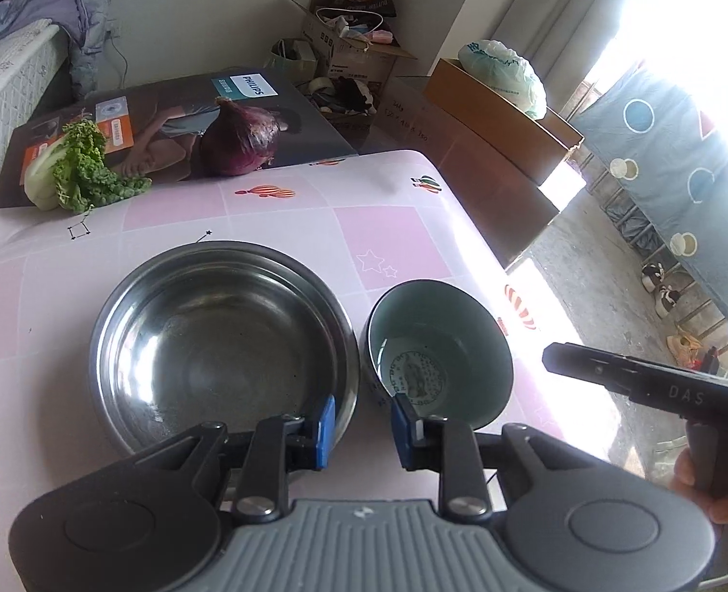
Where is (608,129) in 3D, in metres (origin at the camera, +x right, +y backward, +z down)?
(1.503, -1.667, -1.056)

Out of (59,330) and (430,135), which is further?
(430,135)

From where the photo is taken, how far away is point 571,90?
0.964 meters

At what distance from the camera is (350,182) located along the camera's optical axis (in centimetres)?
40.2

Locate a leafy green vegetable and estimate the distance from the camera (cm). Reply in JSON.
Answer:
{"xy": [79, 171], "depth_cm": 27.0}

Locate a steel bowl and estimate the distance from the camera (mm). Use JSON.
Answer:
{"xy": [219, 345], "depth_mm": 236}

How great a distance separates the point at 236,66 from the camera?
4.337ft

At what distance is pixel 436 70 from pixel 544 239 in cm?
93.2

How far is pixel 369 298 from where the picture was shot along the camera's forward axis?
31.1 cm

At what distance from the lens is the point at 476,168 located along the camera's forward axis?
0.827 m

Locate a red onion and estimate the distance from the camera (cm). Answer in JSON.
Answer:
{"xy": [244, 142], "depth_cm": 36.4}

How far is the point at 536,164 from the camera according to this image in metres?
0.727

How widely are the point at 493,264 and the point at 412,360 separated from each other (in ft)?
0.629

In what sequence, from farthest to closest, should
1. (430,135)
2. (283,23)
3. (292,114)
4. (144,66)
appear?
(283,23) > (144,66) > (430,135) > (292,114)

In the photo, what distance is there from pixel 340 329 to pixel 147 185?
0.294 m

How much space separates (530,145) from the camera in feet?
2.334

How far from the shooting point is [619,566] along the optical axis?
0.111 ft

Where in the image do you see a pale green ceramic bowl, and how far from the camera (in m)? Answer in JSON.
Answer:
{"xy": [438, 345], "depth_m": 0.279}

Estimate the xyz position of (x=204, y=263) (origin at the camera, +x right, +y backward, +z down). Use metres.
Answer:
(-0.110, -0.231, -0.023)

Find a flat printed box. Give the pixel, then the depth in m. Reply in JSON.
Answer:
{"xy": [176, 114], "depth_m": 0.457}

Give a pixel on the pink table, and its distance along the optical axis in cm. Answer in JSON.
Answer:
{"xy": [383, 229], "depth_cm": 36.4}

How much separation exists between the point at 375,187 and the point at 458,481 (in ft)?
1.230

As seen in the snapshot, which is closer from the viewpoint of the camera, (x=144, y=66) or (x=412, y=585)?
(x=412, y=585)
